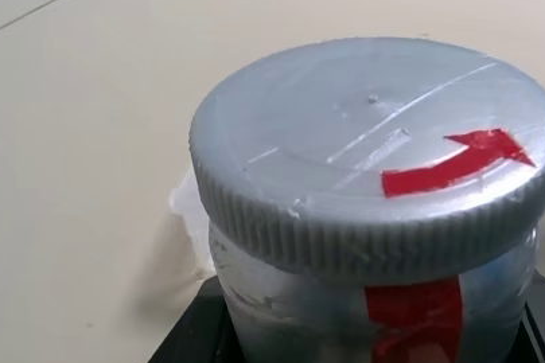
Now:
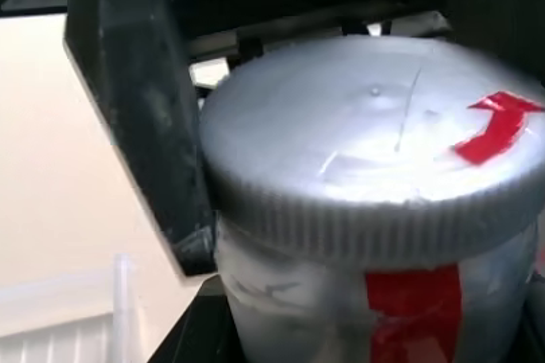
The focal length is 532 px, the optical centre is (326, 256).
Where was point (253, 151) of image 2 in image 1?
moved
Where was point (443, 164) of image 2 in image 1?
moved
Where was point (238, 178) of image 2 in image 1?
moved
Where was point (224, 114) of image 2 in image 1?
moved
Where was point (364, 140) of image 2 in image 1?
moved
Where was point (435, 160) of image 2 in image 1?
moved
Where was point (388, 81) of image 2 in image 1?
moved
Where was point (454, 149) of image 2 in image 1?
moved
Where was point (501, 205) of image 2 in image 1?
on the gripper
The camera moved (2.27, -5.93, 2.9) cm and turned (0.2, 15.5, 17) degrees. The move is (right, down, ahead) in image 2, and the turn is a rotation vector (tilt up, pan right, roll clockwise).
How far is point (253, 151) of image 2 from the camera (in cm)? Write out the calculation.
Match in image 1: it moved, so can't triangulate
Depth ≈ 7.7 cm
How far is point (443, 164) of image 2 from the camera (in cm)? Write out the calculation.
Match in image 1: it moved, so can't triangulate
Depth ≈ 7.3 cm
